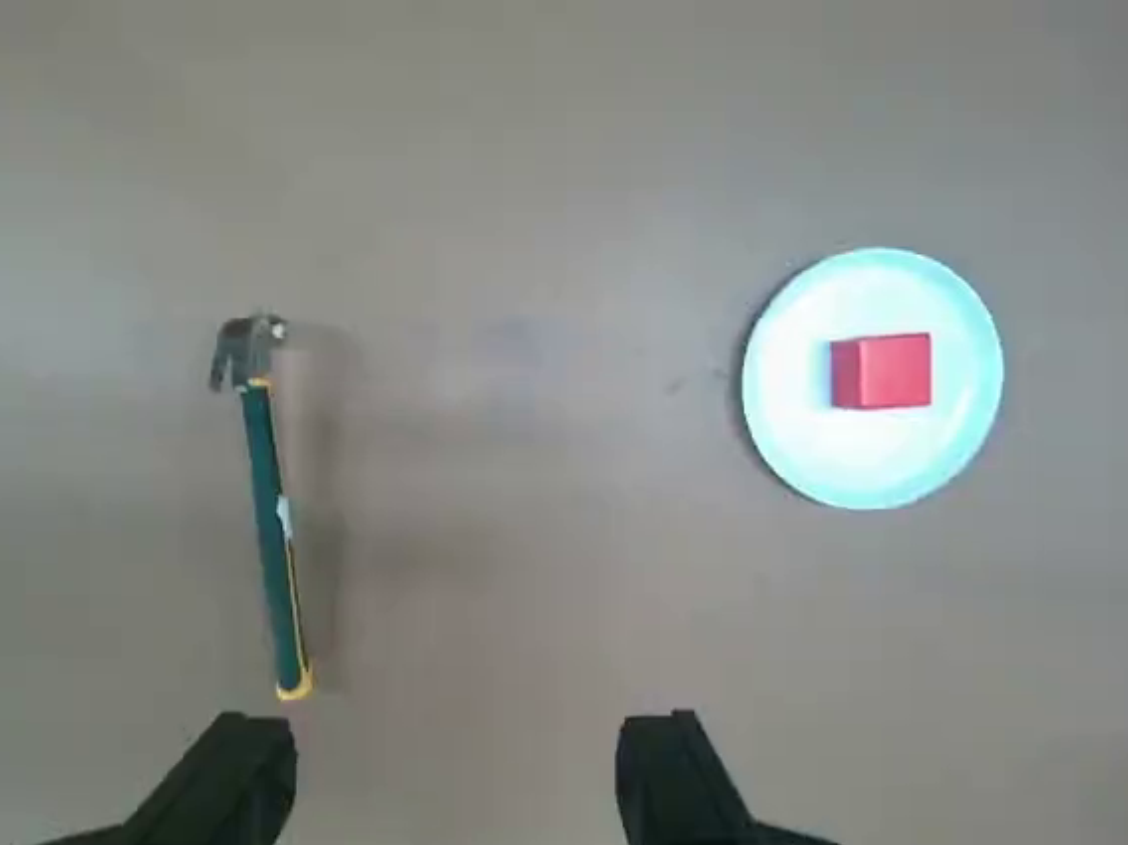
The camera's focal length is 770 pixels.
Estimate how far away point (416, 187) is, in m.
0.548
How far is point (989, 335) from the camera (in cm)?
54.2
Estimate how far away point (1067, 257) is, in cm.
54.6
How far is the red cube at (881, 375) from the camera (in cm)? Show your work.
Physical size ≈ 4.8 cm
Edge pixels: (880, 336), (882, 407)
Size in the image = √((882 - 880)² + (407 - 336)²) = 71 px
Depth = focal length · physical size / size in the image = 770 · 4.8 / 71 = 52.1 cm
